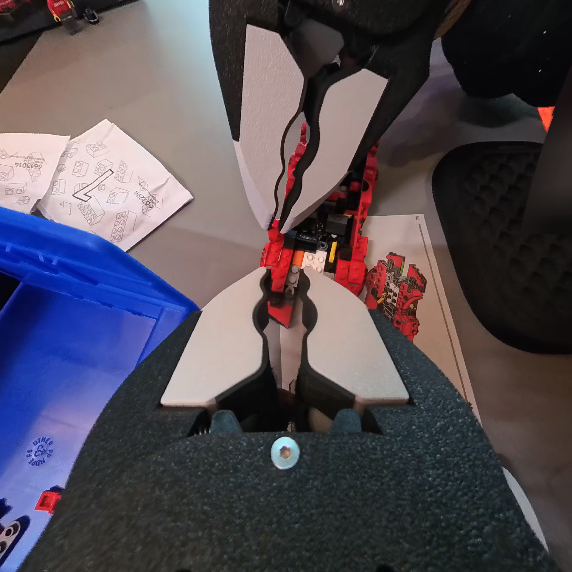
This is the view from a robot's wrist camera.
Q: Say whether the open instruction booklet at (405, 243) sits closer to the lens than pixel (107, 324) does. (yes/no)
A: No.
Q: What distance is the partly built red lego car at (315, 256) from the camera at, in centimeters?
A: 17.5 centimeters.
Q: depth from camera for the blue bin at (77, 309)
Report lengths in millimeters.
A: 173 millimeters.
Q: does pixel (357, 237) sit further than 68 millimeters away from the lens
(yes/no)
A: Yes.
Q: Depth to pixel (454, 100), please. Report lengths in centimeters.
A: 25.7 centimeters.
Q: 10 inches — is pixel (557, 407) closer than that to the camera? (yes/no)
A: Yes.
